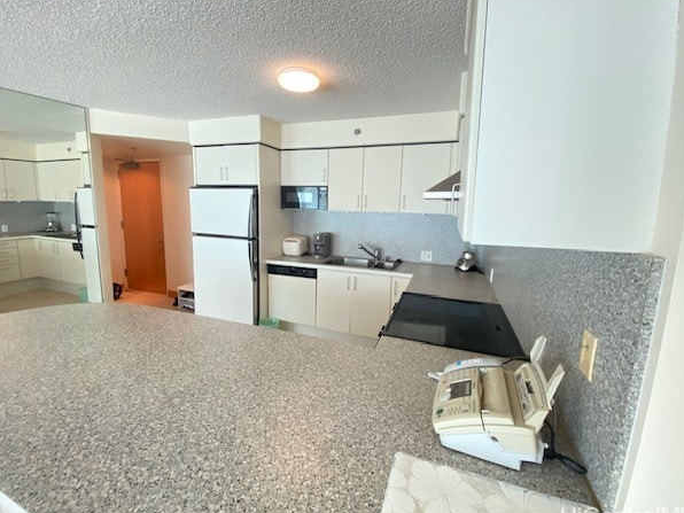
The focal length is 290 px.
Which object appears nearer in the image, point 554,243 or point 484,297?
point 554,243

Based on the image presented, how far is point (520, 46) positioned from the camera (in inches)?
20.3

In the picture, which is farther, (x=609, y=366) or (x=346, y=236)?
(x=346, y=236)

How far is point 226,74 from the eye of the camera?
6.19ft

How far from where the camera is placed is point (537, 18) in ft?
1.66

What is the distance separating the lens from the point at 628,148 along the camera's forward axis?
0.52 metres

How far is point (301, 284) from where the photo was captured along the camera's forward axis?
3.11 m

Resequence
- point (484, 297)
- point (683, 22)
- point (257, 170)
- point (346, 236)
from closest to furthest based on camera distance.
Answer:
point (683, 22)
point (484, 297)
point (257, 170)
point (346, 236)

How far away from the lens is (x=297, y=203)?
10.5 ft

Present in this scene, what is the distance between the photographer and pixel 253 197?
2897 millimetres

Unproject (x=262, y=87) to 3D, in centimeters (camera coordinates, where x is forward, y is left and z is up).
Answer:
(211, 59, 125)

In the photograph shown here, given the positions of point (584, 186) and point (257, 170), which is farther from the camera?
point (257, 170)

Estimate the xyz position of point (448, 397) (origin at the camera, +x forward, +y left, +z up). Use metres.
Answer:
(0.78, -0.28, -0.37)

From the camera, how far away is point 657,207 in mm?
526

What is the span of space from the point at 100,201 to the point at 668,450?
164 inches

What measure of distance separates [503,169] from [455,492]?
0.67 metres

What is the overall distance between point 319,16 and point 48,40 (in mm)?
1494

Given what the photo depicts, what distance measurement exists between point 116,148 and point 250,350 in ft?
12.4

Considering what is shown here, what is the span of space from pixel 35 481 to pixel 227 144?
2877mm

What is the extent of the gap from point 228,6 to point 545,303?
1.75m

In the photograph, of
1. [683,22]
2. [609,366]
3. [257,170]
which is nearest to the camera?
[683,22]

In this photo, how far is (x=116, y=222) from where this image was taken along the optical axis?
455cm

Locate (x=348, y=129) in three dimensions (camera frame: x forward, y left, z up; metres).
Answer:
(2.95, -0.06, 1.31)
